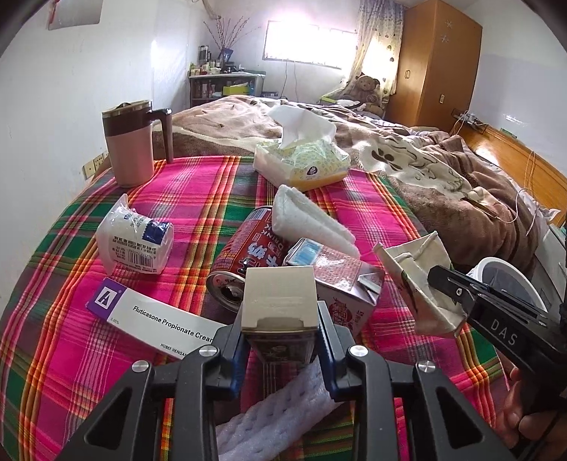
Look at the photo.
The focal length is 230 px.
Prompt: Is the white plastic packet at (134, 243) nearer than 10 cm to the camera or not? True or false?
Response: False

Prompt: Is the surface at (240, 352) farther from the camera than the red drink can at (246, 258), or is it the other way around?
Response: The red drink can at (246, 258)

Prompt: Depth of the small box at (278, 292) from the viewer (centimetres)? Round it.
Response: 9 cm

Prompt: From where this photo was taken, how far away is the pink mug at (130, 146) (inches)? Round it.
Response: 11 in

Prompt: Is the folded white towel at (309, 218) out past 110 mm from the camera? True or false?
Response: True

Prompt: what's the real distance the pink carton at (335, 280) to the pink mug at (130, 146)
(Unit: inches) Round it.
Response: 13 in

